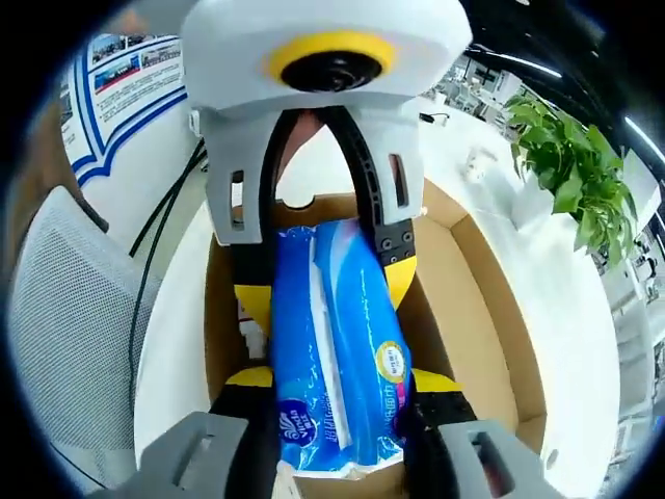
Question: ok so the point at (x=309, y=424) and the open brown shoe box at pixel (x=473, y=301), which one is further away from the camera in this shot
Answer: the open brown shoe box at pixel (x=473, y=301)

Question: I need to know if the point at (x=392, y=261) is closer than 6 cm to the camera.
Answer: no

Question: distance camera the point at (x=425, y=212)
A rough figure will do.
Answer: 25 cm, roughly.

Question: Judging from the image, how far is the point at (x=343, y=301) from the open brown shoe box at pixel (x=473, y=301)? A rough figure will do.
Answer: 19 cm

